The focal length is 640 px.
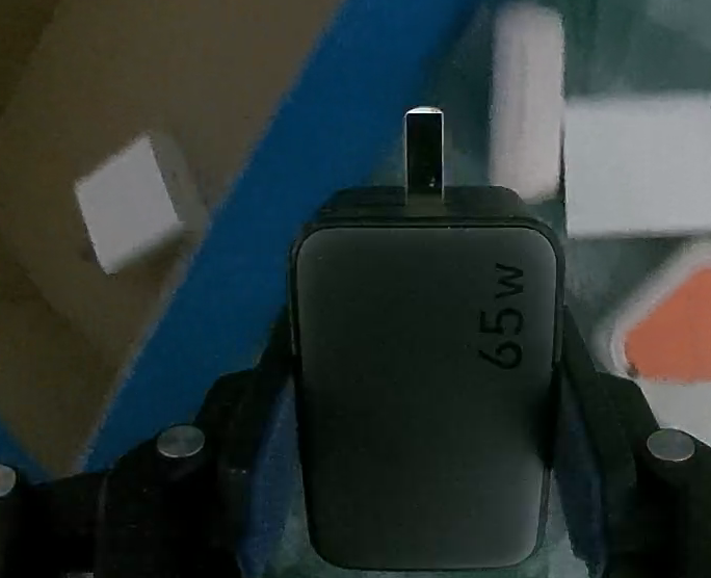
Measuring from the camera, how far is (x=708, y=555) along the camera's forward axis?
0.193ft

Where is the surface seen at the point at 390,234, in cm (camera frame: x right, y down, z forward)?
(0.5, -0.8, 9.7)

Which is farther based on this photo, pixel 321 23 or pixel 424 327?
pixel 321 23

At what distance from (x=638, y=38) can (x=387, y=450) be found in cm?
20.3

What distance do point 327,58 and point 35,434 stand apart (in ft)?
0.587

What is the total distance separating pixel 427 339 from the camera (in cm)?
10.0

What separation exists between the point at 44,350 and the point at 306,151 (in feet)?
0.552

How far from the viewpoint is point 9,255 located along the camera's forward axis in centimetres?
30.8

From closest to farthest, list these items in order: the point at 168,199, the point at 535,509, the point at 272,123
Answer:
the point at 535,509 < the point at 272,123 < the point at 168,199

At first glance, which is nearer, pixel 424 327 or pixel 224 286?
pixel 424 327

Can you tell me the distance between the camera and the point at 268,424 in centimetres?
9.0

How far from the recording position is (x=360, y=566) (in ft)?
0.367

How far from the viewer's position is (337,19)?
0.500ft

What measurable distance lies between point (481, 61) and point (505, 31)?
0.028 m

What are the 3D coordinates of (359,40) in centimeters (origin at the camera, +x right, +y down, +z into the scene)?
(0.0, -6.8, 16.9)

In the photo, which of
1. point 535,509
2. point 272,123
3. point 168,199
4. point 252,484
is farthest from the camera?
point 168,199

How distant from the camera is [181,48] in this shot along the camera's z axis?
27.0 centimetres

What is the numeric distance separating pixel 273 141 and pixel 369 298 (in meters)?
0.080

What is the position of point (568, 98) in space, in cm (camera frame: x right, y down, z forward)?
(8.3, -7.3, 23.4)

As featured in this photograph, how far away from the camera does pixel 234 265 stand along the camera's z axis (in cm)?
19.0

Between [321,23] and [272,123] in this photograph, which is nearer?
[272,123]

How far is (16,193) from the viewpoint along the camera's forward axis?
306 millimetres

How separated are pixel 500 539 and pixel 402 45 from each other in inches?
6.02
